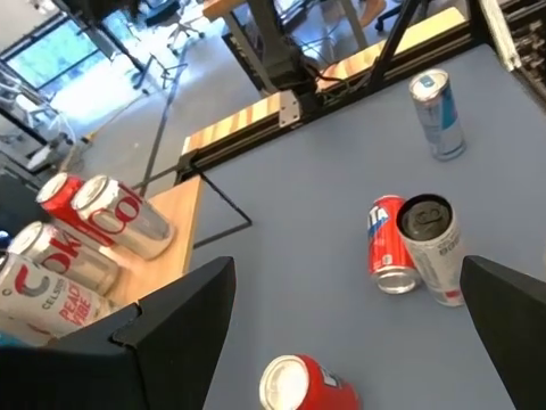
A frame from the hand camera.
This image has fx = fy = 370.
If I wanted my jaws lined up with the tall can seen at (428, 227), how far would I slide sideways? No need to be exact. Reply in plain English. 9 centimeters right or so.
Ignoring left-right and up-down, how far ahead of the fingers along the gripper's axis is the tall can seen at (428, 227)? No need to be exact. Reply in plain English. Around 22 centimeters forward.
